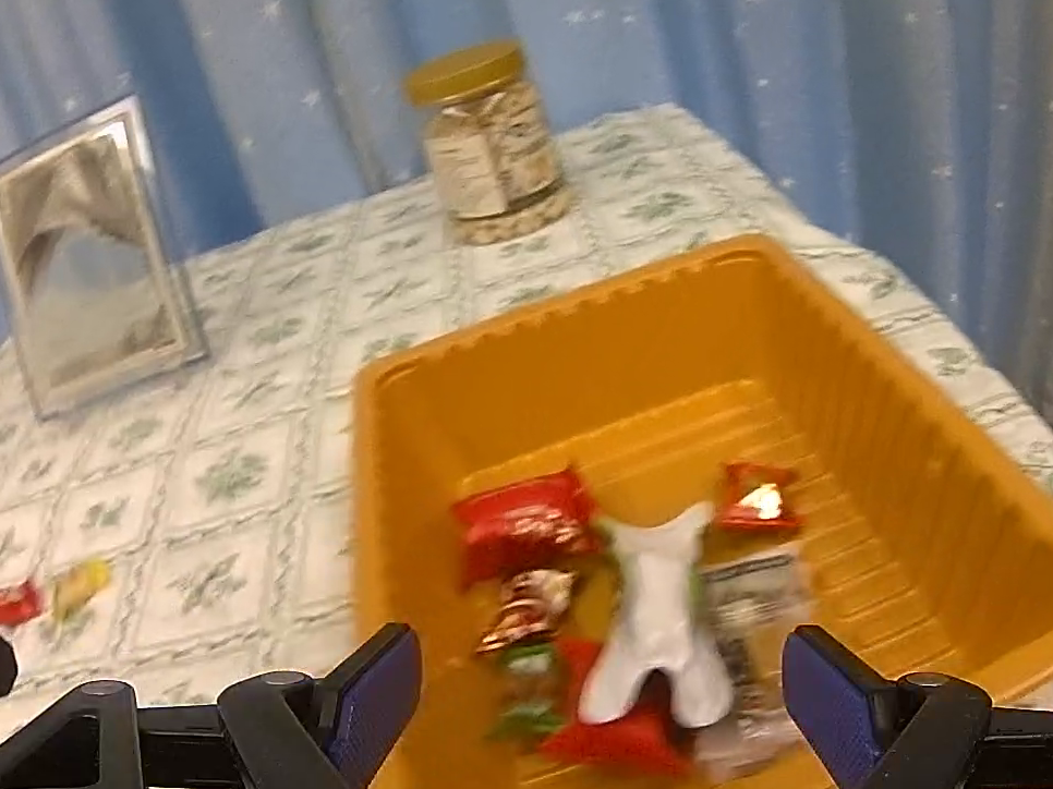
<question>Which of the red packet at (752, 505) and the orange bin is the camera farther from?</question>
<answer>the orange bin</answer>
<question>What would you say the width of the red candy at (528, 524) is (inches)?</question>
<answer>about 1.4 inches</answer>
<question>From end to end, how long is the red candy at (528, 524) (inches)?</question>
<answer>about 2.1 inches</answer>
